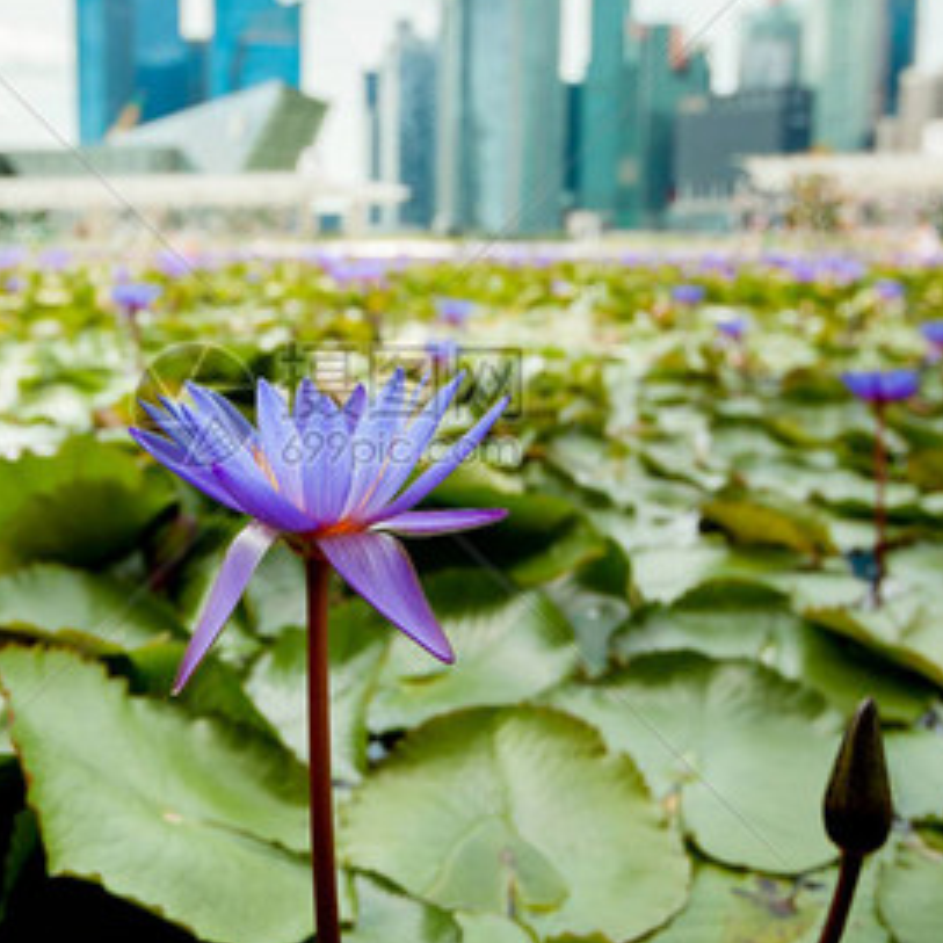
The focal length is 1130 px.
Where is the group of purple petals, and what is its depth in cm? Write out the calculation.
Location: (318, 488)
Edges: (133, 436), (502, 516)
Apparent size = √((502 − 133)² + (516 − 436)²) = 378 px
Real size ≈ 11.9 cm
Distance = focal length × real size / apparent size = 1130 × 11.9 / 378 = 35.6 cm
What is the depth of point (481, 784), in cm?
56.4
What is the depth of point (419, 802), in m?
0.554
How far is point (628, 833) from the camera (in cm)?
54.5
